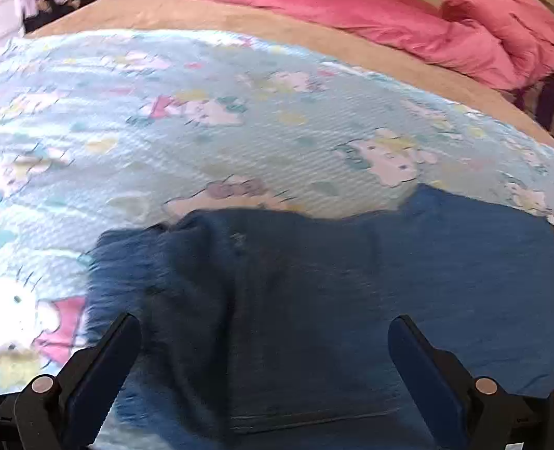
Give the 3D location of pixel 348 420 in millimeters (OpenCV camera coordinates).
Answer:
(39, 102, 142)

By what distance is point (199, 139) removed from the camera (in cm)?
30.2

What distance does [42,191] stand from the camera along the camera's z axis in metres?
0.22

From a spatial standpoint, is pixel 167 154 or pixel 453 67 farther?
pixel 453 67

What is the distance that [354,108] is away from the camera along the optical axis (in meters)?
0.41

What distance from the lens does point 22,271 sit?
170 millimetres

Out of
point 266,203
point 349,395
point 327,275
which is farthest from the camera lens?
point 266,203

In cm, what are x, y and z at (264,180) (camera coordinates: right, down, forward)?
(-1.1, -3.9, 27.8)

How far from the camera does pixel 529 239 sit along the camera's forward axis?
0.897 feet

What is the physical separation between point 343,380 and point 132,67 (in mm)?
473

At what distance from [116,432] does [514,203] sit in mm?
481

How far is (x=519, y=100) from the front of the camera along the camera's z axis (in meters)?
0.77

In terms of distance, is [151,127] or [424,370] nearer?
[424,370]

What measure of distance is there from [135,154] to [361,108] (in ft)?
0.99

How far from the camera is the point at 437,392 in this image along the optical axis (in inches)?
2.74

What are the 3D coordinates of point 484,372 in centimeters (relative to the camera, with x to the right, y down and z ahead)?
(15.0, 10.4, 17.4)

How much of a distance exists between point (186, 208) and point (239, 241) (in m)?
0.08

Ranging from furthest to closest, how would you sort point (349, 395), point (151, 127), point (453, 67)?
1. point (453, 67)
2. point (151, 127)
3. point (349, 395)

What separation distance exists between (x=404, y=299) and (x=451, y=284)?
0.165ft

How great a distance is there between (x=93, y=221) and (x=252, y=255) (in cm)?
12.9

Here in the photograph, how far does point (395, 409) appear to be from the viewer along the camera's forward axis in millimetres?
152

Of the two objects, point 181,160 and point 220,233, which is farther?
point 181,160

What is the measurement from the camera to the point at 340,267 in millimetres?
211
